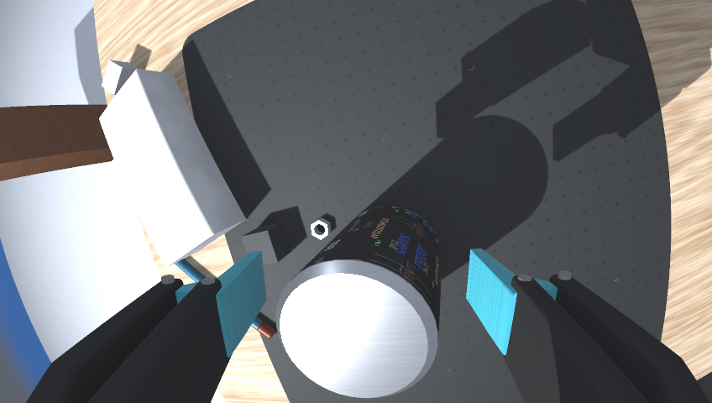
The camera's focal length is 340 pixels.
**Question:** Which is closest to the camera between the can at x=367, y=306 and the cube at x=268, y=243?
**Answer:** can

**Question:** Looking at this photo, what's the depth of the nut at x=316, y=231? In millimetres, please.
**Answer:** 247

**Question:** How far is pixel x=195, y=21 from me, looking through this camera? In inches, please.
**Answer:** 9.6

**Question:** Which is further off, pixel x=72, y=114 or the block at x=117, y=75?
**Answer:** pixel x=72, y=114

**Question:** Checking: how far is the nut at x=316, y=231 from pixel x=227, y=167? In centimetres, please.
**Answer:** 9.0

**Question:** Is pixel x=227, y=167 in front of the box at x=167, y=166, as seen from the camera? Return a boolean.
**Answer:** false

